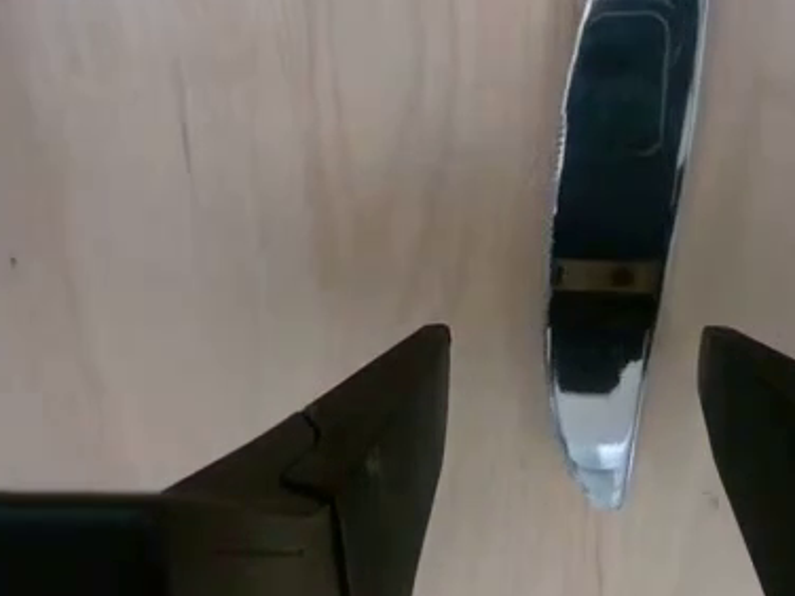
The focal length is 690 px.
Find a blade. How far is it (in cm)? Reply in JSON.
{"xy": [631, 106], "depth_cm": 10.4}
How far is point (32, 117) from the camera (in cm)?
11.7
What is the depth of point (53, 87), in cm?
11.6
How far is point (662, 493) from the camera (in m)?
0.121
